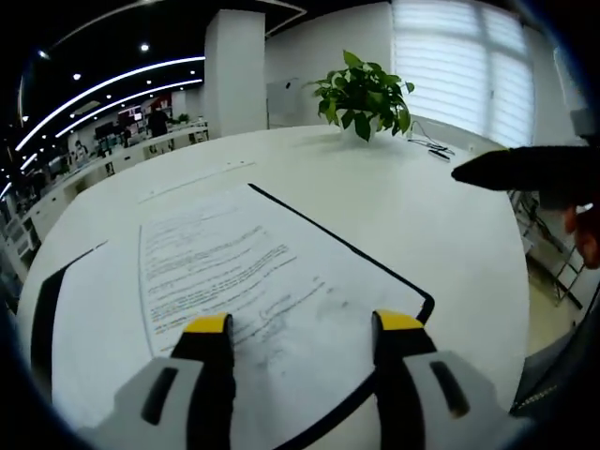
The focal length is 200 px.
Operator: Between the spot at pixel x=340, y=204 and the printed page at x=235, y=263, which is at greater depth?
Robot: The spot at pixel x=340, y=204.
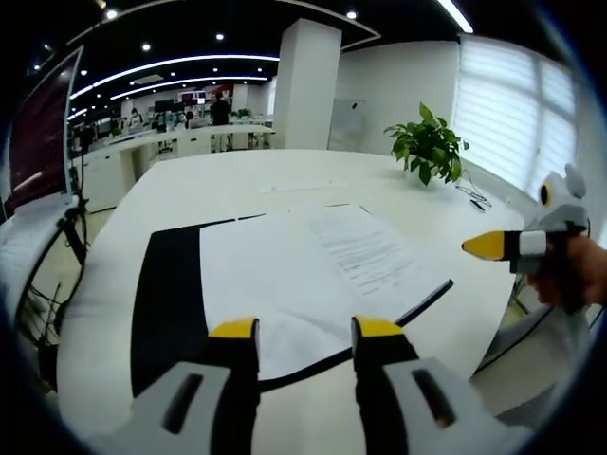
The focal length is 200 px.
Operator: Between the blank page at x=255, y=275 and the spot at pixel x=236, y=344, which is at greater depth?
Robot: The blank page at x=255, y=275.
